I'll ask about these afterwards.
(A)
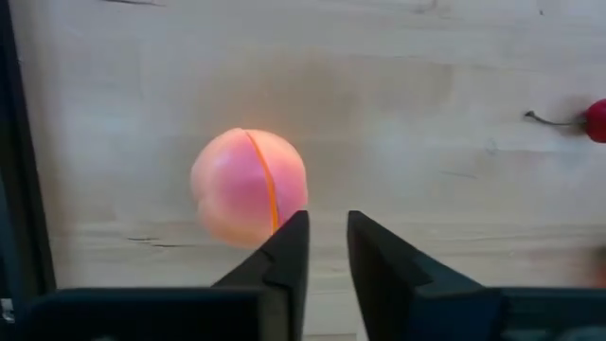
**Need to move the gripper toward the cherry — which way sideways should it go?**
Right

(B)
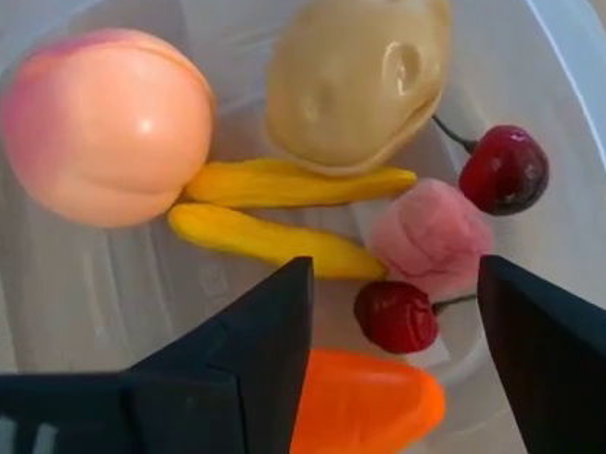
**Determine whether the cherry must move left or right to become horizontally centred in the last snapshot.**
Left

